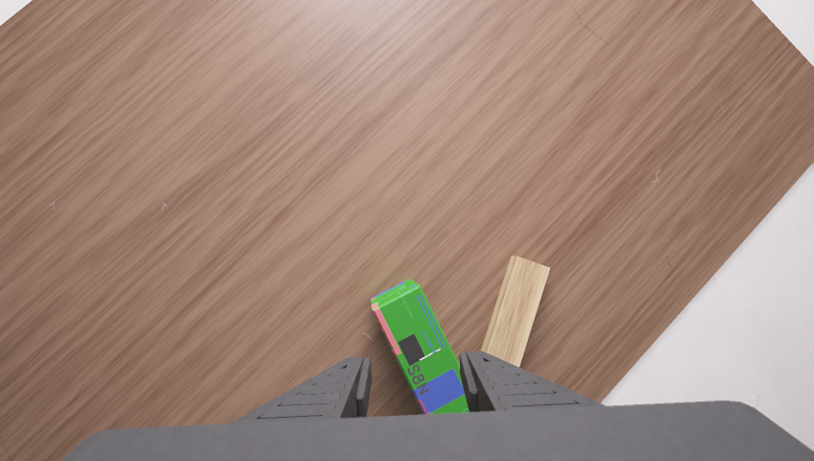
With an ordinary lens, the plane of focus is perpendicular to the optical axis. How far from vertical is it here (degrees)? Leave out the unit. 84
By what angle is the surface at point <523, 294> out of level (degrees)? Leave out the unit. 0
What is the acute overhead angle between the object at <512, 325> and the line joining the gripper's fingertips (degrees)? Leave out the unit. 68
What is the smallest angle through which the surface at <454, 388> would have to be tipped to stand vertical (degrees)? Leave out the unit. 90
